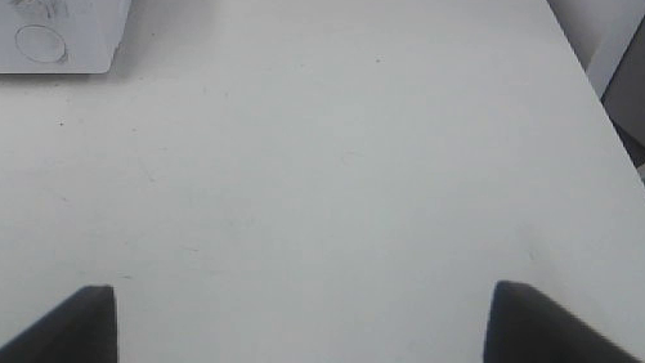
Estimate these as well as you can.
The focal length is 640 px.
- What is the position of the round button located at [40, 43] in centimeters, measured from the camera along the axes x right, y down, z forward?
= (-19.8, -9.1, 48.9)
